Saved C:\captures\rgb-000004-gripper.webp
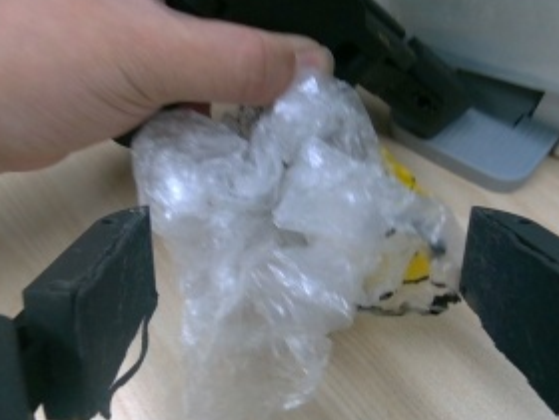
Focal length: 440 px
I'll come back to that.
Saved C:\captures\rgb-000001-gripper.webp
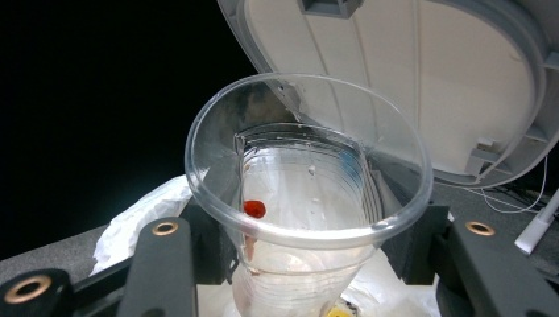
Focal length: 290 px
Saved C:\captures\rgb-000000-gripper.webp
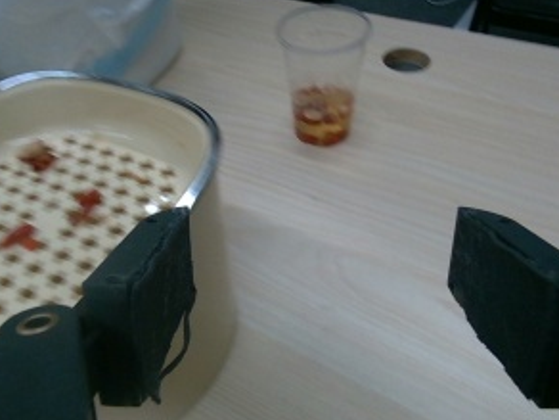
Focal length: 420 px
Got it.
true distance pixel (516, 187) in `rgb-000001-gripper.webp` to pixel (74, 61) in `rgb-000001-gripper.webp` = 231.8 cm
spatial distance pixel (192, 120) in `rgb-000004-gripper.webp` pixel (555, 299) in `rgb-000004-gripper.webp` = 10.4 cm
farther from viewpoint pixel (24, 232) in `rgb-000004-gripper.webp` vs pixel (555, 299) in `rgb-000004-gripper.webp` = Pixel (24, 232) in `rgb-000004-gripper.webp`
